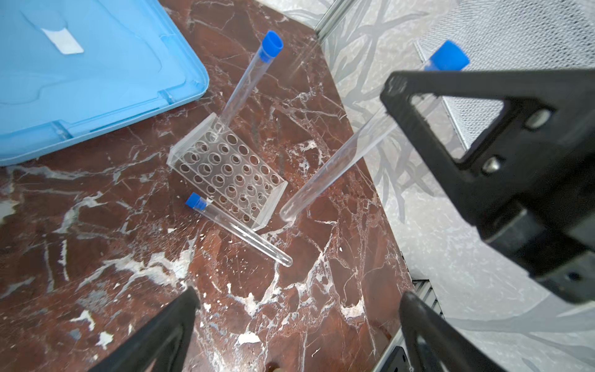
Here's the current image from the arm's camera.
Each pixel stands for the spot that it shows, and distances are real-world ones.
As the crow flies, pixel (165,221) to pixel (223,320) is 5 in.
As the crow flies, pixel (386,289) to pixel (228,333) is 13 in.
As the crow flies, pixel (259,165) to pixel (245,205) is 3 in.
